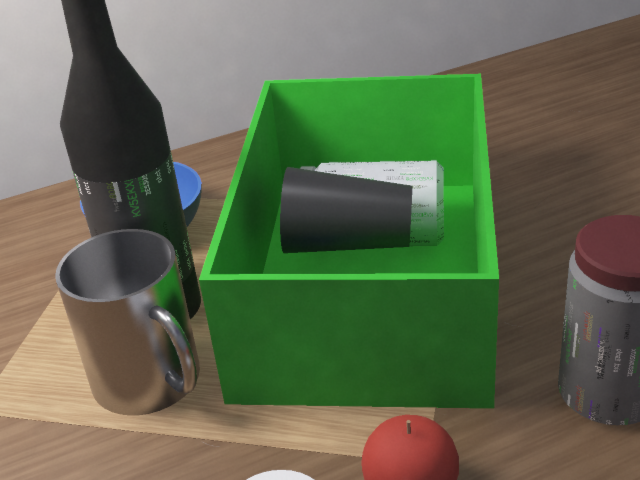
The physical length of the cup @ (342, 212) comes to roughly 102 millimetres.
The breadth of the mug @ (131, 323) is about 83 millimetres.
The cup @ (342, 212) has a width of 59 millimetres.
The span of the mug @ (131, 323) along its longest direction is 139 millimetres.
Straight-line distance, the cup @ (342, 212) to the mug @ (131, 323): 189 millimetres.
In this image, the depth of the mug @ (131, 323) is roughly 641 millimetres.
